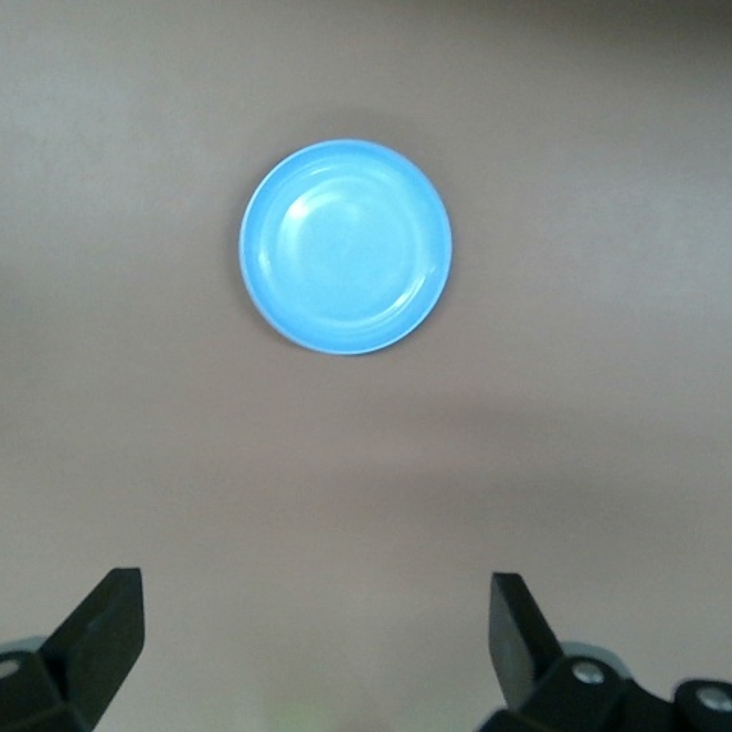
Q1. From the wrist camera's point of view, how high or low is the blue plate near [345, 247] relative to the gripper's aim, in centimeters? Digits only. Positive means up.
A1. +12.8

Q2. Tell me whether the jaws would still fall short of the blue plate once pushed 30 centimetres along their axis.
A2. yes

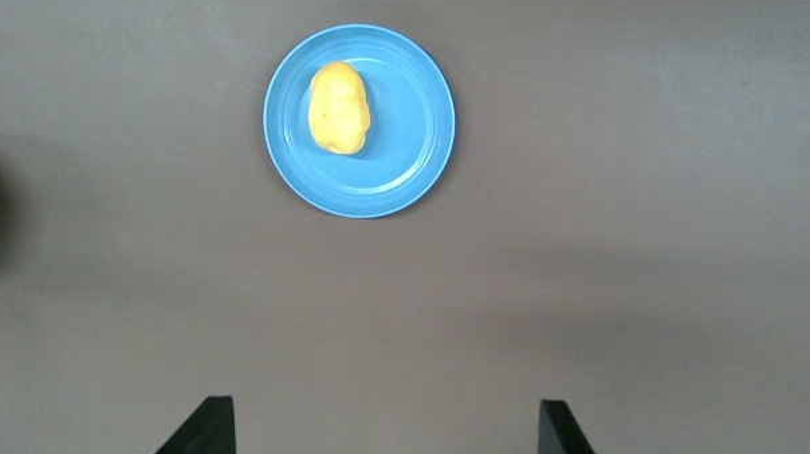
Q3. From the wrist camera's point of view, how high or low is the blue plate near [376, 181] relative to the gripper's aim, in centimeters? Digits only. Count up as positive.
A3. +5.8

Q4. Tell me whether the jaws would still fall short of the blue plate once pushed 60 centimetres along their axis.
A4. no

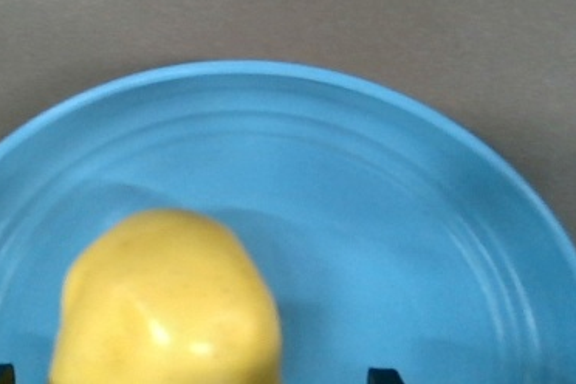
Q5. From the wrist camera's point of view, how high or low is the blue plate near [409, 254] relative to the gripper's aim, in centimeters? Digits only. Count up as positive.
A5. +3.2

